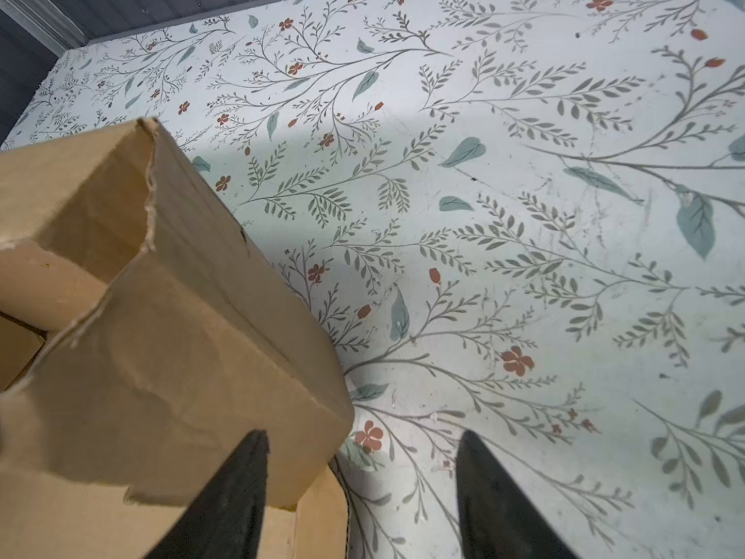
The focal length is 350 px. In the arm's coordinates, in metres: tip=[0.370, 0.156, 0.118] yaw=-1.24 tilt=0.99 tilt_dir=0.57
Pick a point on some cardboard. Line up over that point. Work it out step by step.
Cardboard: pixel (81, 229)
Where the gripper would land: (426, 446)
Gap right in the image ≈ -0.057 m
Gap up in the image ≈ 0.048 m
Image right, in the arm's axes = (cos(yaw), sin(yaw)) = (cos(-1.24), sin(-1.24)) = (0.325, -0.946)
Image up, in the arm's axes = (-sin(yaw), cos(yaw)) = (0.946, 0.325)
Move = gap right × image right + gap up × image up = -0.057 × (0.325, -0.946) + 0.048 × (0.946, 0.325) = (0.027, 0.070) m
New position = tip + move = (0.370, 0.156) + (0.027, 0.070) = (0.397, 0.226) m
Length of the move = √(0.027² + 0.070²) = 0.075 m
Lined up before moving (within 0.02 m)? 0.075 ≥ 0.02, so no
